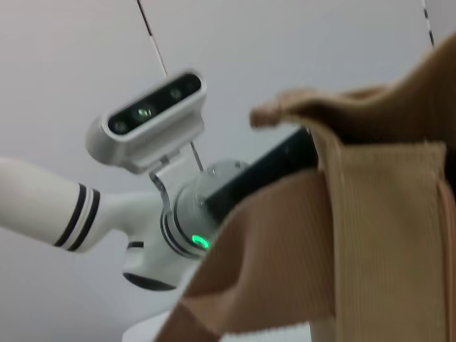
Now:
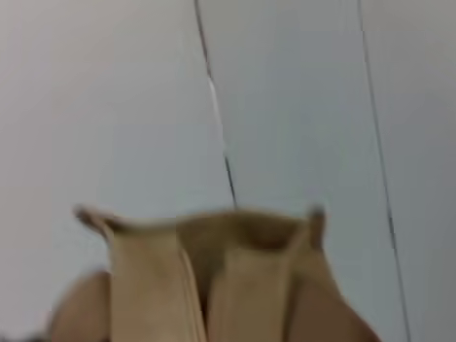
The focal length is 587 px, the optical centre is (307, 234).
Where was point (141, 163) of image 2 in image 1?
[331, 13]
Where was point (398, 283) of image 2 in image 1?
out of view
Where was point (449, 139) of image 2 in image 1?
out of view
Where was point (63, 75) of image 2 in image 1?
out of view
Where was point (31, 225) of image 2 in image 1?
[234, 93]
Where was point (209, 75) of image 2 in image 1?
out of view
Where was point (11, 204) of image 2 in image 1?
[213, 73]
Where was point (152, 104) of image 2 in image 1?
out of view
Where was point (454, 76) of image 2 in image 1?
out of view
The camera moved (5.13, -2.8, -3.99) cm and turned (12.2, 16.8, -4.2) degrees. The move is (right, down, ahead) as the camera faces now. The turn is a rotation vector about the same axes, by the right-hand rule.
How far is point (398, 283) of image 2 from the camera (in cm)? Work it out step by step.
In image 1: out of view, so can't triangulate
Depth ≈ 73.7 cm
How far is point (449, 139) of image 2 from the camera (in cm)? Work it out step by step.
In image 1: out of view, so can't triangulate
Depth ≈ 60.5 cm
